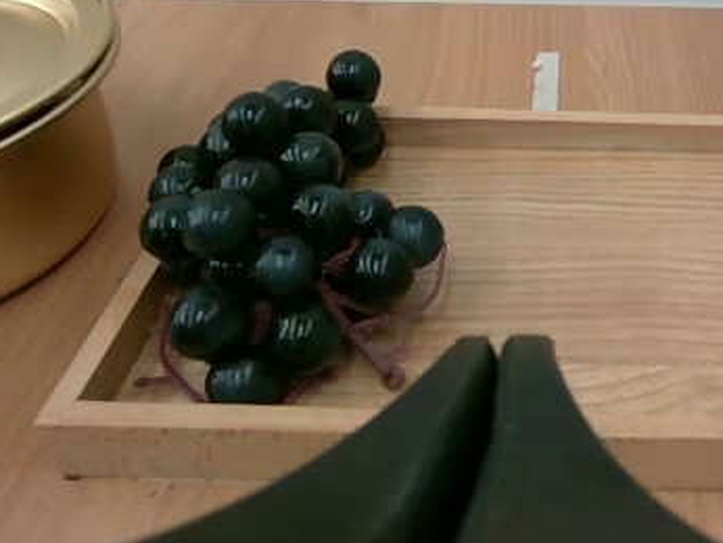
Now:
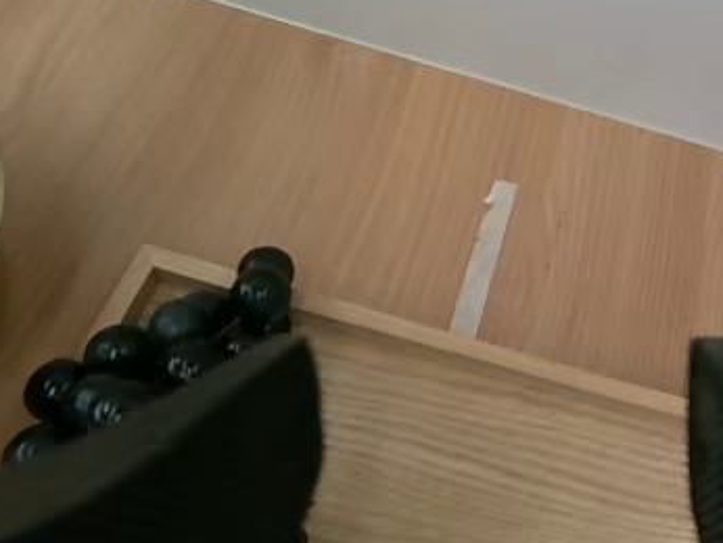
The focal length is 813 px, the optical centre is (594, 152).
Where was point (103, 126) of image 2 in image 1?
[182, 77]
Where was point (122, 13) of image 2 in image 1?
[182, 17]
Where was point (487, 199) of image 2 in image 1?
[535, 64]
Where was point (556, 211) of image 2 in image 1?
[600, 62]
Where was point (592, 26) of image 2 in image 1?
out of view
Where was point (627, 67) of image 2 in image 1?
out of view
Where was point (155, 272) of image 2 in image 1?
hidden
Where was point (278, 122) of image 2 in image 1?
[335, 52]
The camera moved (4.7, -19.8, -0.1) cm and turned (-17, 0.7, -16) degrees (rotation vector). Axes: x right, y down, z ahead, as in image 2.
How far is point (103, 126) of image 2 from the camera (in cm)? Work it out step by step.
In image 1: (182, 77)
Lens distortion: small
Without the rotation = (182, 77) rotated by (17, -0.7, 16) degrees = (204, -308)
Parallax in y = -308 - 126 = -434 px
Pixels from centre = -308 - 152 = -460 px
Depth = (focal length * move down - pixels from centre * move ahead) / parallax = (813 * (-19.8) - (-460) * (-0.1)) / (-434) = (-16097.4 - 46) / (-434) = -16143.4 / (-434) = 37.2 cm
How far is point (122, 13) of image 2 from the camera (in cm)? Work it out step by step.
In image 1: (182, 17)
Lens distortion: small
Without the rotation = (182, 17) rotated by (17, -0.7, 16) degrees = (213, -382)
Parallax in y = -382 - 13 = -395 px
Pixels from centre = -382 - 152 = -534 px
Depth = (focal length * move down - pixels from centre * move ahead) / parallax = (813 * (-19.8) - (-534) * (-0.1)) / (-395) = (-16097.4 - 53.4) / (-395) = -16150.8 / (-395) = 40.9 cm
